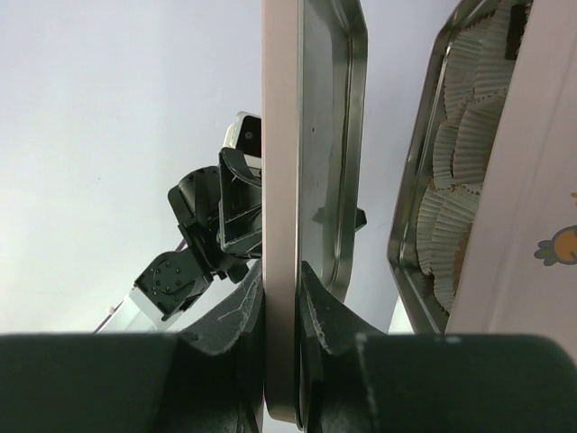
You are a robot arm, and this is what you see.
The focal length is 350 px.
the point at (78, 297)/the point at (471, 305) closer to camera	point at (471, 305)
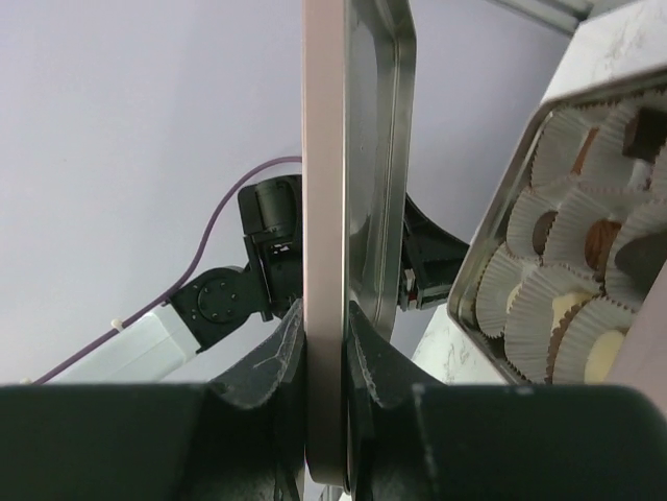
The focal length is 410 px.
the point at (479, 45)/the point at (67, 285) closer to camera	point at (479, 45)
